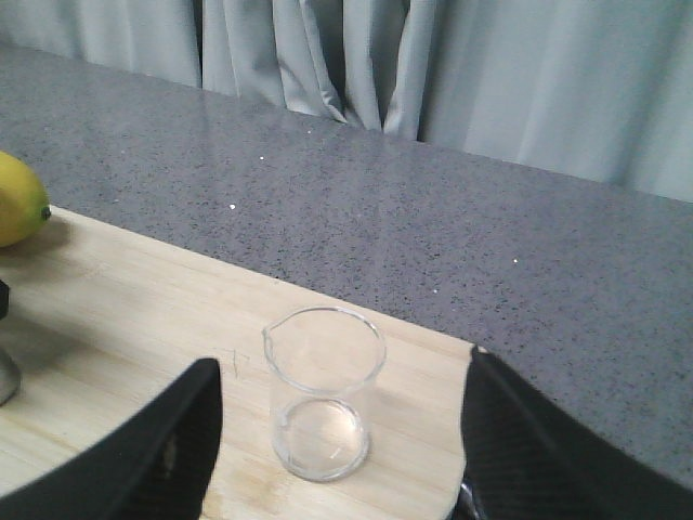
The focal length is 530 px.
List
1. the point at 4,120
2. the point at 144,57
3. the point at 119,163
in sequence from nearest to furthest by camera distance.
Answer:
the point at 119,163 < the point at 4,120 < the point at 144,57

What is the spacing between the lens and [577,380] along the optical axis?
31.6 centimetres

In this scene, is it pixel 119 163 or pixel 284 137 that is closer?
pixel 119 163

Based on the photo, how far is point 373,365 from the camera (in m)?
0.221

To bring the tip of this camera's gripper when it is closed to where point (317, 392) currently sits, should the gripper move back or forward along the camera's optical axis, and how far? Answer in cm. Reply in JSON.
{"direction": "forward", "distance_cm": 7.8}

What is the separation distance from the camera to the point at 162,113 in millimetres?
601

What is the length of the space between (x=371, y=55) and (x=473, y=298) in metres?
0.310

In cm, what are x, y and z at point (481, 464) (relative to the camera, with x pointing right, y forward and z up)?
(2.6, 10.5, -4.3)

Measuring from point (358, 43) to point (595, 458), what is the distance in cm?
54.1

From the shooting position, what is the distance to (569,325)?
14.03 inches

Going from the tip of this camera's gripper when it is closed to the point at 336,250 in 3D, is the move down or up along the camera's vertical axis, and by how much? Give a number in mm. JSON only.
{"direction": "up", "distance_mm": 30}

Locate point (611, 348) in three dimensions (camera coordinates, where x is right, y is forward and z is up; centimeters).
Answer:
(16.7, 34.1, -6.4)

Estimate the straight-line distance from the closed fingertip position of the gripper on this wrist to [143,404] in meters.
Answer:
0.174

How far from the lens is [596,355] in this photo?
33.5 cm

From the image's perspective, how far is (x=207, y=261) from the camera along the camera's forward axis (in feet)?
1.149

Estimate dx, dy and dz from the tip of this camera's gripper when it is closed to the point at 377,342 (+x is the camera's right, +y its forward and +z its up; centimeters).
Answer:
(1.1, 10.3, -0.8)

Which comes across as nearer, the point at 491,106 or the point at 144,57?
the point at 491,106

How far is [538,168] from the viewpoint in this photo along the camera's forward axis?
0.562 m

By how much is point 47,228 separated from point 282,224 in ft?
0.541

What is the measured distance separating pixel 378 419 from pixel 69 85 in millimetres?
596

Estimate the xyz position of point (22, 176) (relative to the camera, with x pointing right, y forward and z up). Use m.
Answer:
(-0.201, 0.328, 0.044)

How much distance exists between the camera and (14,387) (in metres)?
0.255

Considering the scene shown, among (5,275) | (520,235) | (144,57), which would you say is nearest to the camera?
(5,275)

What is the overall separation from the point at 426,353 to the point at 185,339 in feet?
0.437

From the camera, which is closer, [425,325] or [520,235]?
[425,325]

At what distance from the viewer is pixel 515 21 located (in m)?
0.522

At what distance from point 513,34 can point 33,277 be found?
0.469 meters
